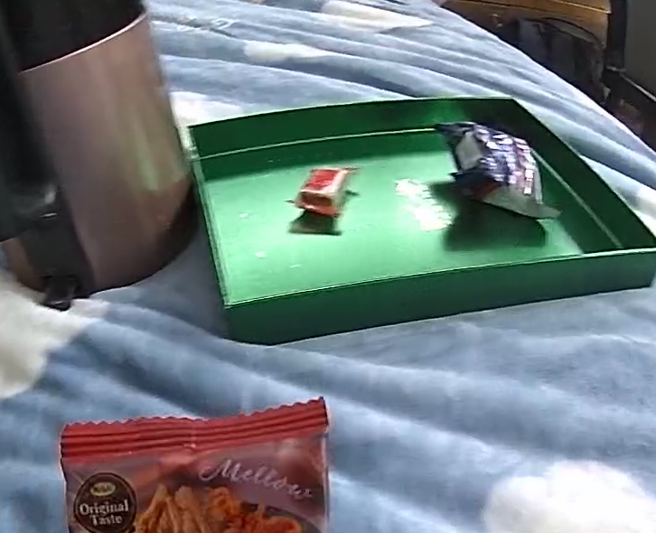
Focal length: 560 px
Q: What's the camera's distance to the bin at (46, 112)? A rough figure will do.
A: I'd estimate 25 centimetres.
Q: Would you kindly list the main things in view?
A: Green tray, three wrapped packets, metallic jug, blue and white blanket
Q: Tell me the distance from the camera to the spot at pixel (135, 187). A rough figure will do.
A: Looks like 32 centimetres.
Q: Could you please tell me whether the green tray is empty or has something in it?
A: The green tray has two small wrapped items in it.
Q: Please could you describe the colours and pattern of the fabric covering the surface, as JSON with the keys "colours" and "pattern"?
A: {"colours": ["blue", "white"], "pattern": "white patches on blue"}
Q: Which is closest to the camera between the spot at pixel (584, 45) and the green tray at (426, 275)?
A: Closer: the green tray at (426, 275)
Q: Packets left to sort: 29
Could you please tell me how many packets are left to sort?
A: 29 packets
